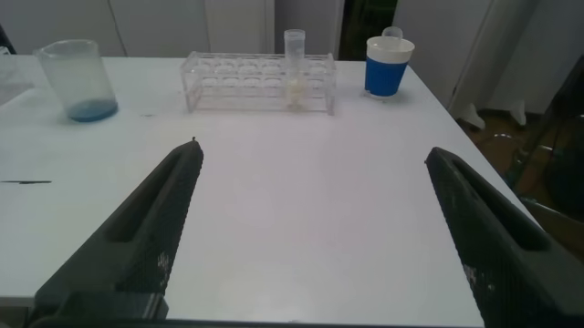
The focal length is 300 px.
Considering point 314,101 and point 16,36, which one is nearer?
point 314,101

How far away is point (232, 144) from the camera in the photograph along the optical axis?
16.40 inches

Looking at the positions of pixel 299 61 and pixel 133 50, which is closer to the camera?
pixel 299 61

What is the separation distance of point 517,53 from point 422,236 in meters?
1.901

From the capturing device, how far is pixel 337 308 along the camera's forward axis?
246 millimetres

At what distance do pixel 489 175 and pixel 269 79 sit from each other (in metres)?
0.342

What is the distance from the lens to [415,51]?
148.6 cm

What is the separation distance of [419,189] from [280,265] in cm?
19.1

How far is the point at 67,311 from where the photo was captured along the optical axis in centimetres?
5.8

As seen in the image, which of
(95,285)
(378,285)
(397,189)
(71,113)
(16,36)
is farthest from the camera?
(16,36)

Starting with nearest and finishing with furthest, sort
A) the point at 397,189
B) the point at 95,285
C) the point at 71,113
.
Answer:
1. the point at 95,285
2. the point at 397,189
3. the point at 71,113

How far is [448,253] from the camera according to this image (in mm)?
285

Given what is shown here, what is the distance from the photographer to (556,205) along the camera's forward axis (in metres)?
1.309

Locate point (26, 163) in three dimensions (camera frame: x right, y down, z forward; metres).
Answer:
(-0.342, -0.005, 0.380)

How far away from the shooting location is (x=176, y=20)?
1293mm

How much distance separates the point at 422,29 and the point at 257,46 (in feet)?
2.770

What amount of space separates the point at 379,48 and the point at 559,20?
172.4 centimetres

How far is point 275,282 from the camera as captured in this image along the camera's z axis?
26.2 cm

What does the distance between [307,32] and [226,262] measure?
116.4 centimetres

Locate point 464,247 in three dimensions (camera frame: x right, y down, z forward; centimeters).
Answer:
(5.6, 2.6, 9.5)

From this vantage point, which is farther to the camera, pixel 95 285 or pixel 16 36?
pixel 16 36

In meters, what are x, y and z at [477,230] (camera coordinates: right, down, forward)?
(0.056, 0.019, 0.087)

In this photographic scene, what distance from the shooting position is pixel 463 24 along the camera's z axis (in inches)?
53.83
